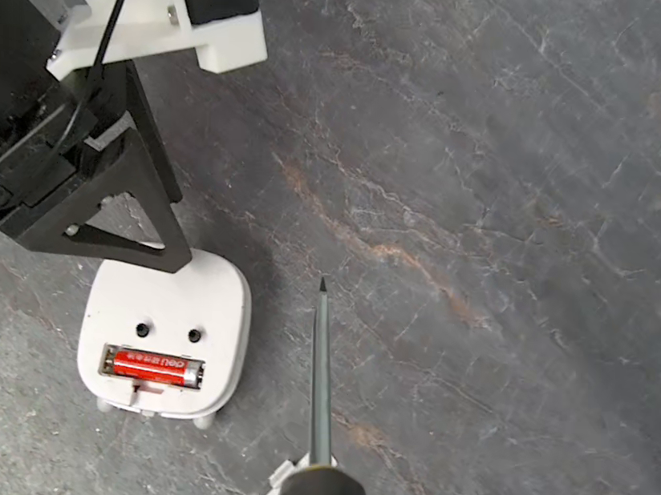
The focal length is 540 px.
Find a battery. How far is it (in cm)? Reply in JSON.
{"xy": [173, 371], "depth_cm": 30.6}
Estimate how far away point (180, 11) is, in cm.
22.9
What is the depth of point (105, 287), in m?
0.312
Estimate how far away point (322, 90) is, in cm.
39.1
